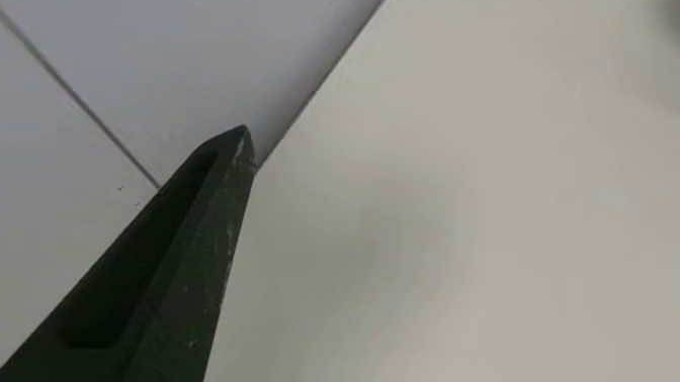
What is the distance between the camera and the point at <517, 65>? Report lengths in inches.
16
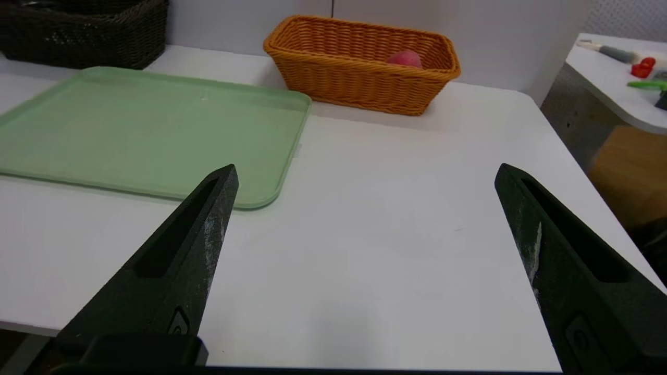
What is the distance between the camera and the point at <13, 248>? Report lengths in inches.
12
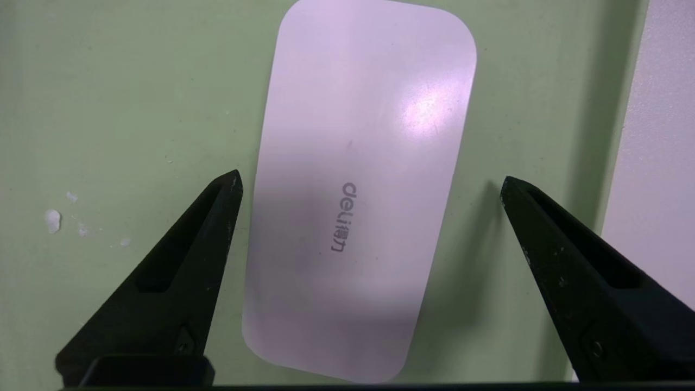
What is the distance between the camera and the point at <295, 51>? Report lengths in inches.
4
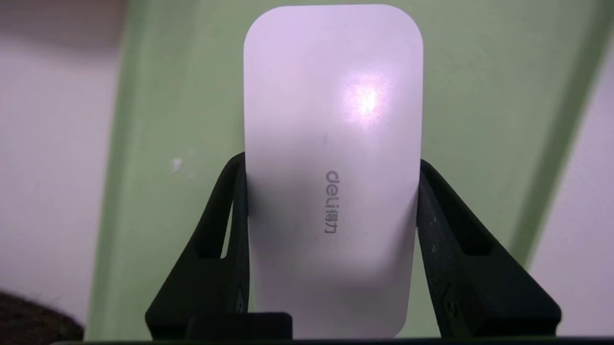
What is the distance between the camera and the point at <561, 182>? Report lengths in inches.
6
